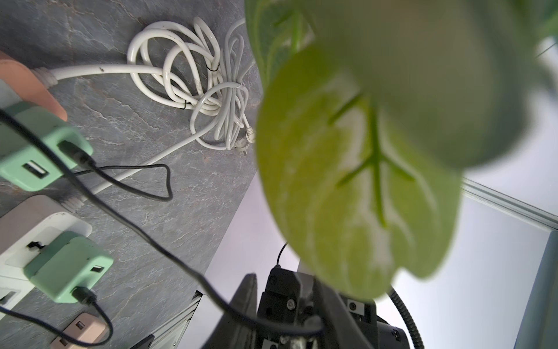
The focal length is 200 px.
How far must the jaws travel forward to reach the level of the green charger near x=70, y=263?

56 mm.

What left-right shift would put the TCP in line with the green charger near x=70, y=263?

Left by 183 mm.

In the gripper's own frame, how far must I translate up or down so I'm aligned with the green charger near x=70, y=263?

Down by 55 mm.

